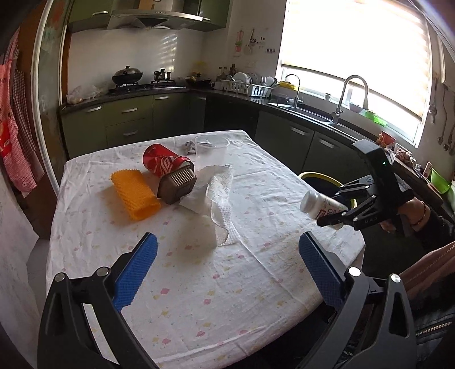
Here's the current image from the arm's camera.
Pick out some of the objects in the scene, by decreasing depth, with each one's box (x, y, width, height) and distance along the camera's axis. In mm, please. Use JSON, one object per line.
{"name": "white dish rack", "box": [220, 80, 53, 18], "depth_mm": 1332}
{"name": "silver faucet", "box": [331, 75, 38, 48], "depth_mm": 980}
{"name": "red soda can", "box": [143, 144, 51, 34], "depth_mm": 332}
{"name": "brown plastic container", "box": [157, 165, 40, 39], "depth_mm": 275}
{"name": "white paper towel", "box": [180, 165, 58, 81], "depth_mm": 269}
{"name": "orange mesh sponge", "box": [111, 170, 50, 51], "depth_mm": 268}

